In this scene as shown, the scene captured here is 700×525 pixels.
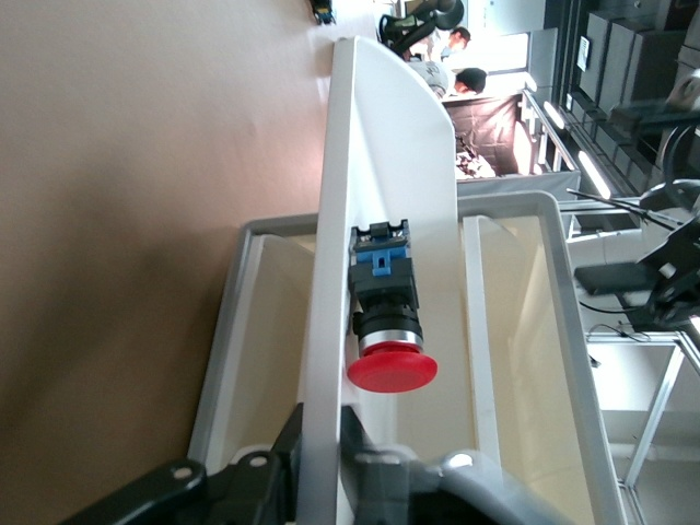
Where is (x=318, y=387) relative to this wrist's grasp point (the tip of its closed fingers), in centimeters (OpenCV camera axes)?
(-0.2, -2.0, -1.4)

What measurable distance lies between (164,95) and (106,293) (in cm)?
15.6

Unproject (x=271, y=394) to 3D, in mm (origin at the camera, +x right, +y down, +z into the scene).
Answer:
(-76, 119, 395)

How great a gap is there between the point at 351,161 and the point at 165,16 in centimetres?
22.9

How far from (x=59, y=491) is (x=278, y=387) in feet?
0.656

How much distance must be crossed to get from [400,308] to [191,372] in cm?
21.2

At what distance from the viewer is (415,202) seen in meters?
0.323

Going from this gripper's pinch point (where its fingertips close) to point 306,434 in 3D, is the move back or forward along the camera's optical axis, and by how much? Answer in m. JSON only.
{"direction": "back", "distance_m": 0.025}

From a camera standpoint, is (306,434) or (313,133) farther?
(313,133)

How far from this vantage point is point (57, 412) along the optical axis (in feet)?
0.717

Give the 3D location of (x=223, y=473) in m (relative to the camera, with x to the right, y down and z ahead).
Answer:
(-0.035, 0.056, 0.114)

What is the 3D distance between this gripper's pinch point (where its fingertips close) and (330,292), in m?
0.053

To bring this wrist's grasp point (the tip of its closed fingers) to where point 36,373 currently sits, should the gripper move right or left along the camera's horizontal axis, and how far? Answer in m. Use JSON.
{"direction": "left", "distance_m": 0.147}

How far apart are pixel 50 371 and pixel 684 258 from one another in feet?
1.553

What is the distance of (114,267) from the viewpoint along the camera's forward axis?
260 millimetres

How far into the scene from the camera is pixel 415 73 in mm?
261

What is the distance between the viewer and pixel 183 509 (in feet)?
0.339

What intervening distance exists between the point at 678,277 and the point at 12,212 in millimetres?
482

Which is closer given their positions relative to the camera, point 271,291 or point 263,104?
point 271,291

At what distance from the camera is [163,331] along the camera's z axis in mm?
302

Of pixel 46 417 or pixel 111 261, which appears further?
pixel 111 261

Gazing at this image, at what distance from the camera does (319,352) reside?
0.159 m

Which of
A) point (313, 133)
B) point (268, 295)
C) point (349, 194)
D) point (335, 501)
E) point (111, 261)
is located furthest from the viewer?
point (313, 133)

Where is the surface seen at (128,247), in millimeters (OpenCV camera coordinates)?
(-146, -13, 273)

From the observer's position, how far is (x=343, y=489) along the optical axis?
0.417 ft

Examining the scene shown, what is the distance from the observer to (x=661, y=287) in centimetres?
38.1

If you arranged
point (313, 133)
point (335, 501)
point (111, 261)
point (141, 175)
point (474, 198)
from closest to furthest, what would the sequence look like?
1. point (335, 501)
2. point (111, 261)
3. point (141, 175)
4. point (474, 198)
5. point (313, 133)
